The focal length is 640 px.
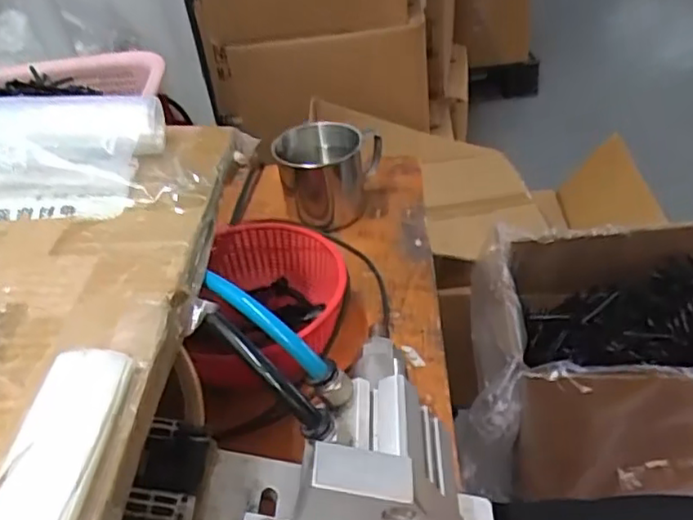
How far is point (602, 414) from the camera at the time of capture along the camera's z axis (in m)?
0.749

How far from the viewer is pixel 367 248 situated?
51.4cm

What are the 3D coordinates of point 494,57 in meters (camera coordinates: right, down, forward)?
(0.528, -0.720, 2.293)

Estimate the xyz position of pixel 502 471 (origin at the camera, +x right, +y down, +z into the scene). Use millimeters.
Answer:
(204, 277, 845)

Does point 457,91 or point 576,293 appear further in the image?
point 457,91

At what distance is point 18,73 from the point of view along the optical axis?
59.4cm

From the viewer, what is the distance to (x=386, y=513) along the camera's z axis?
0.766ft

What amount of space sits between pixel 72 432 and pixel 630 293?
0.959m

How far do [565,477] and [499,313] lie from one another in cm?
22.9

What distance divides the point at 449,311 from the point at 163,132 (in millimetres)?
830

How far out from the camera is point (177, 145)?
371 millimetres

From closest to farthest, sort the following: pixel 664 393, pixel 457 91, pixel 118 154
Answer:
1. pixel 118 154
2. pixel 664 393
3. pixel 457 91

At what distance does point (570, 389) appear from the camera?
0.738 metres

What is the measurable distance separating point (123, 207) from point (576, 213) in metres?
1.154

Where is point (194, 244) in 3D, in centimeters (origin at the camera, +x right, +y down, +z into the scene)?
(-6.9, -0.7, 29.1)

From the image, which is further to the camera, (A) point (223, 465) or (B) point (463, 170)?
(B) point (463, 170)

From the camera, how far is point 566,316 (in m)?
1.038

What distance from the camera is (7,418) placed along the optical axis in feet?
0.701

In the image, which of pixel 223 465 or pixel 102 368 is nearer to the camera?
pixel 102 368

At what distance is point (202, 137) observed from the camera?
0.377 m

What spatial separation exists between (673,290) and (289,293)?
755mm

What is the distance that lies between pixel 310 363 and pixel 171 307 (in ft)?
0.202

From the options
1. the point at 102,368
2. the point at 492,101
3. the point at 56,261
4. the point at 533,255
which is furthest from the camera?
the point at 492,101
